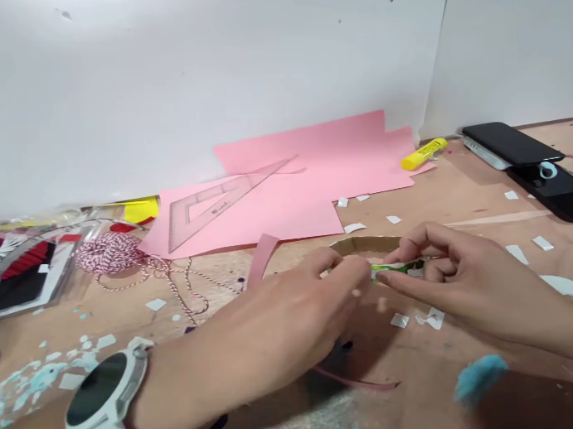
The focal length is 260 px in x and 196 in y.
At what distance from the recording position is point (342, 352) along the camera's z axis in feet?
0.818

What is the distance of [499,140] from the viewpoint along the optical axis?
1.301 feet

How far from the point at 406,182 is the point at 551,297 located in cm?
32.2

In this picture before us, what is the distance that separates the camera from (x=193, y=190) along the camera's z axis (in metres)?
0.487

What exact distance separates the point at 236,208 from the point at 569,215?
480 millimetres

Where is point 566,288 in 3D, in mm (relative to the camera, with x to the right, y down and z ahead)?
(304, 106, 248)

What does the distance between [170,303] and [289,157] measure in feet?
1.118

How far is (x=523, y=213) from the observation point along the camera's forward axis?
1.092ft

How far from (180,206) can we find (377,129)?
0.388 m

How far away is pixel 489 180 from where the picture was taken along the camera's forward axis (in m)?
0.394

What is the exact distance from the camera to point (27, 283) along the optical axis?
416 mm

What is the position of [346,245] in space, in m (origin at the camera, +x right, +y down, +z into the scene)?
(0.073, 0.050, 0.305)

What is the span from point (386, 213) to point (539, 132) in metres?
0.421

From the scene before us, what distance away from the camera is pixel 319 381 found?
23.2 centimetres

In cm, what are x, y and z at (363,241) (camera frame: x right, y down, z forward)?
(9.5, 4.5, 30.9)

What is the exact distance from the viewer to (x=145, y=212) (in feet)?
1.590

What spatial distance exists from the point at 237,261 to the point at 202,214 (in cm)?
12.5

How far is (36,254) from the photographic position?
0.430 meters
